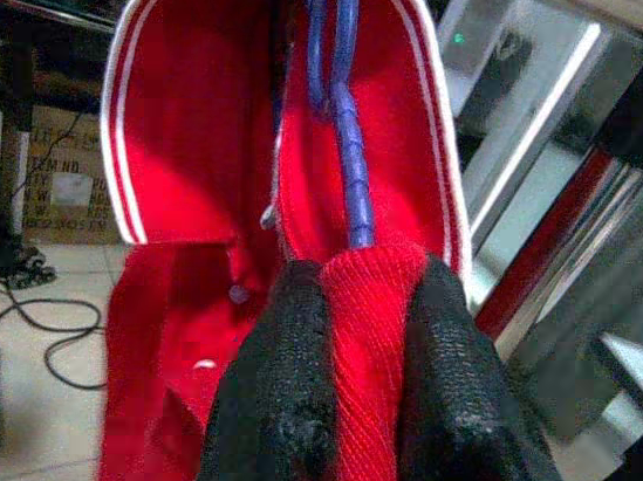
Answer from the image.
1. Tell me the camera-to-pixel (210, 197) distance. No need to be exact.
0.20 meters
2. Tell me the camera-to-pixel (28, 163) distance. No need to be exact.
1.12 meters
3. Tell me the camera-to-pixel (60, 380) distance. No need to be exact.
0.98 meters
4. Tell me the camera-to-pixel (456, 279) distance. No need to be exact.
0.08 meters
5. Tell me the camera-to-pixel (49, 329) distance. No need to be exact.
1.06 meters
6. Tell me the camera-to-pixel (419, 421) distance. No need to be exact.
0.06 meters
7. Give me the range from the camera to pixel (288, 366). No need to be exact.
0.06 meters
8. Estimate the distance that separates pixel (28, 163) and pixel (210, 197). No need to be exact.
1.14 meters
